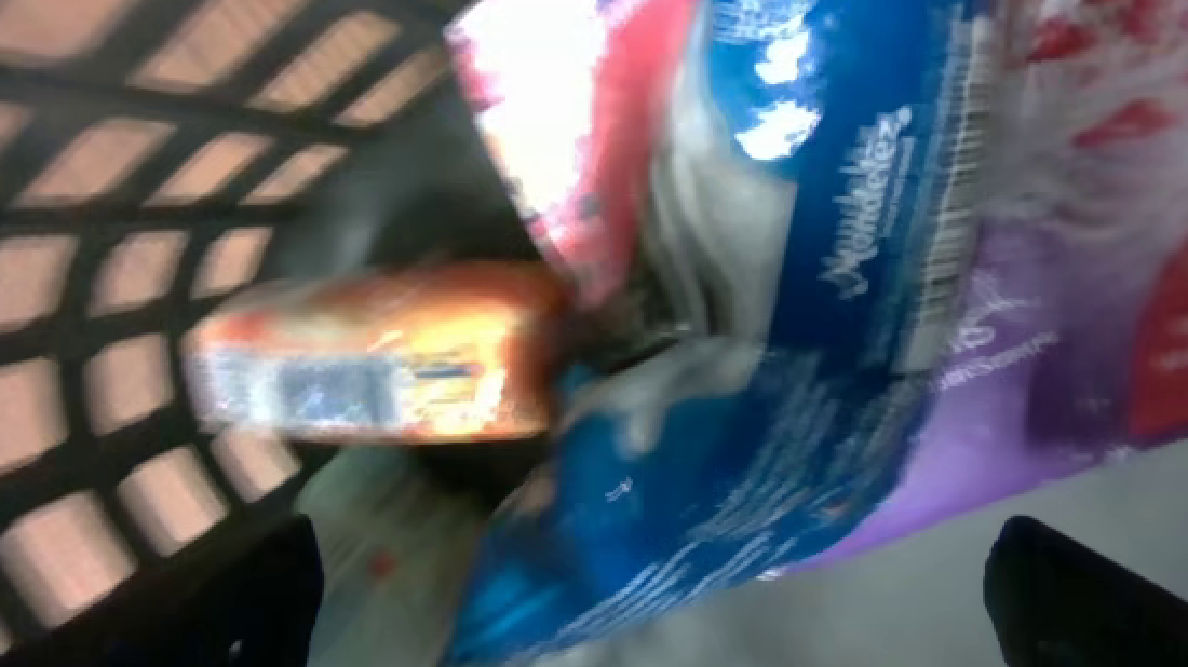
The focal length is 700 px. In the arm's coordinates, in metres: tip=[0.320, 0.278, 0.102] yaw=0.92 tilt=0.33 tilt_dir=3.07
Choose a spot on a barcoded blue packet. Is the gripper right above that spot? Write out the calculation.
Barcoded blue packet: at (733, 447)
Going straight down, the gripper lands at: (642, 554)
Offset right in the picture ≈ 0.012 m
Offset up in the picture ≈ 0.018 m
Picture right, in the arm's axes = (cos(yaw), sin(yaw)) = (cos(0.92), sin(0.92)) = (0.606, 0.796)
Picture up, in the arm's axes = (-sin(yaw), cos(yaw)) = (-0.796, 0.606)
Move = offset right · picture right + offset up · picture up = 0.012 · (0.606, 0.796) + 0.018 · (-0.796, 0.606) = (-0.007, 0.020) m
New position = tip + move = (0.320, 0.278) + (-0.007, 0.020) = (0.313, 0.298) m
Distance to move = √((-0.007)² + 0.020²) = 0.021 m
Lined up (within 0.02 m)? 0.021 ≥ 0.02, so no
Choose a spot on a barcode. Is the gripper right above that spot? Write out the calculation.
Barcode: at (942, 264)
Going straight down, the gripper lands at: (642, 554)
Offset right in the picture ≈ 0.034 m
Offset up in the picture ≈ 0.041 m
Picture right, in the arm's axes = (cos(yaw), sin(yaw)) = (cos(0.92), sin(0.92)) = (0.606, 0.796)
Picture up, in the arm's axes = (-sin(yaw), cos(yaw)) = (-0.796, 0.606)
Move = offset right · picture right + offset up · picture up = 0.034 · (0.606, 0.796) + 0.041 · (-0.796, 0.606) = (-0.012, 0.052) m
New position = tip + move = (0.320, 0.278) + (-0.012, 0.052) = (0.308, 0.330) m
Distance to move = √((-0.012)² + 0.052²) = 0.053 m
Lined up (within 0.02 m)? 0.053 ≥ 0.02, so no
